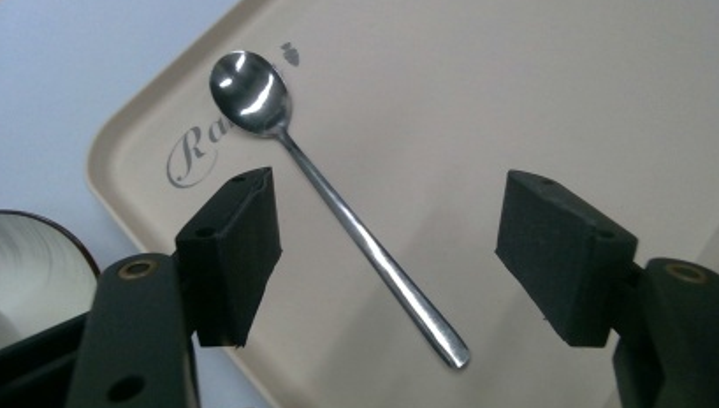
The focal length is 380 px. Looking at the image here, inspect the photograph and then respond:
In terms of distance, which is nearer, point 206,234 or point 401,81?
point 206,234

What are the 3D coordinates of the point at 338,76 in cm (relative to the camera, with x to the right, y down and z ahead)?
(-1.1, -6.8, 20.4)

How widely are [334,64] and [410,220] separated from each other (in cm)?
10.1

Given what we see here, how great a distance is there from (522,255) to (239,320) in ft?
0.234

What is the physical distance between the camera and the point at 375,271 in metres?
0.157

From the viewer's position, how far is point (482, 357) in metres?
0.137

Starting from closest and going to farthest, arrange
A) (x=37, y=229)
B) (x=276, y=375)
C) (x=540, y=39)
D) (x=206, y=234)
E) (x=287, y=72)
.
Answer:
1. (x=206, y=234)
2. (x=276, y=375)
3. (x=37, y=229)
4. (x=540, y=39)
5. (x=287, y=72)

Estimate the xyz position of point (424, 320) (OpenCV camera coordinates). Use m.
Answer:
(0.025, 0.045, 0.145)

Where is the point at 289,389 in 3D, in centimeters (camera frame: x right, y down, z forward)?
(-2.7, 7.0, 14.3)

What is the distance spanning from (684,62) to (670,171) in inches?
2.28

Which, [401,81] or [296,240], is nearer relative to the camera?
[296,240]

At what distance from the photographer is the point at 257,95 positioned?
19.7 centimetres

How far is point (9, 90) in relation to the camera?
0.864 ft

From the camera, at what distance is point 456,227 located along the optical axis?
15.8 cm

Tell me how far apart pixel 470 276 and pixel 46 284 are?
19.1 cm

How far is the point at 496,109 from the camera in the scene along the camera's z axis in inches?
6.99

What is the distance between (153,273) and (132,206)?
0.144 meters

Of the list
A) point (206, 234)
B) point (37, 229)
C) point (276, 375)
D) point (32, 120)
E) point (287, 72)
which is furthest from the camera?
point (32, 120)

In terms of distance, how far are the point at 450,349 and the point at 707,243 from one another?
0.102m

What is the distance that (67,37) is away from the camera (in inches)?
10.87

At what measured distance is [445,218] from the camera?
161 millimetres

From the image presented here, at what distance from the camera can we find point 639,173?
0.501 ft

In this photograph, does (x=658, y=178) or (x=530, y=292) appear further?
(x=658, y=178)
